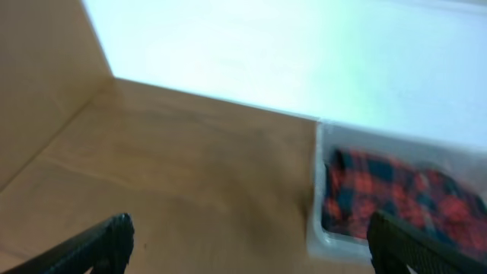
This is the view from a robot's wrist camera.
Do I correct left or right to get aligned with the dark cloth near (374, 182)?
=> right
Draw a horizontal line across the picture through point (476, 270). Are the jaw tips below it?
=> no
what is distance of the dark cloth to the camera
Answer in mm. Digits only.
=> 418
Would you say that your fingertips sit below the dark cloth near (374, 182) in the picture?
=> yes
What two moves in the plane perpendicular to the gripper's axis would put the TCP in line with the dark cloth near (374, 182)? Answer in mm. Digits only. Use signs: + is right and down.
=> (220, 180)
